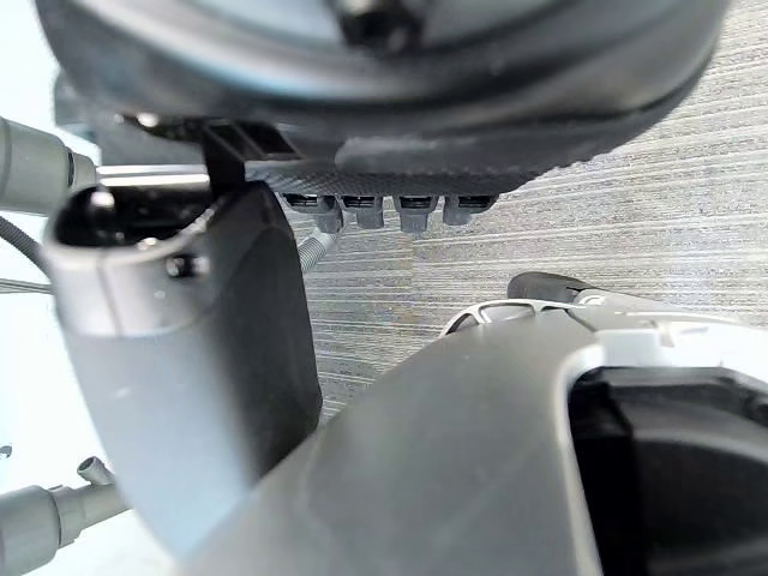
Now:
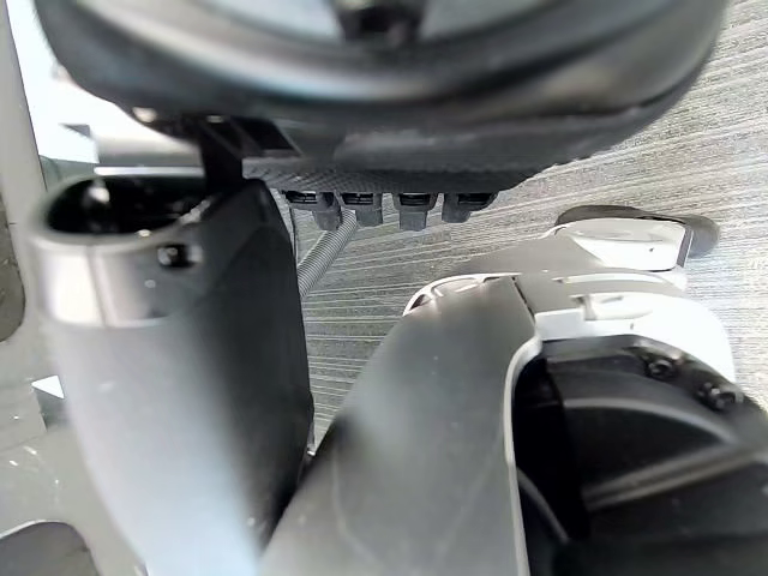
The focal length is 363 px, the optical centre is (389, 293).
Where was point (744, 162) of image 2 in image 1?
[679, 255]
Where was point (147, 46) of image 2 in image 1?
on the gripper
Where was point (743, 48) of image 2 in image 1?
[686, 156]
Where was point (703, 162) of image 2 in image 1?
[644, 250]
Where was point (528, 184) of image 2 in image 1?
[490, 245]
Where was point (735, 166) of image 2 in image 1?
[671, 257]
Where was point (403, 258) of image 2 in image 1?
[363, 297]
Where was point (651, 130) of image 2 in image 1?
[600, 214]
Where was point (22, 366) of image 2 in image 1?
out of view
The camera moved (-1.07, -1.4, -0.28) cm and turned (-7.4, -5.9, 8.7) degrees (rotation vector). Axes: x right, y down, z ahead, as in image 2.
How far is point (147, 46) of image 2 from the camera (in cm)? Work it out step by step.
Same point in image 1: it moves with the camera, so can't triangulate
Estimated depth ≈ 4.0 cm
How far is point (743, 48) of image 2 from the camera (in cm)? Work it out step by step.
Same point in image 1: (686, 156)
Lens distortion: too large to triangulate
Estimated depth ≈ 42.9 cm
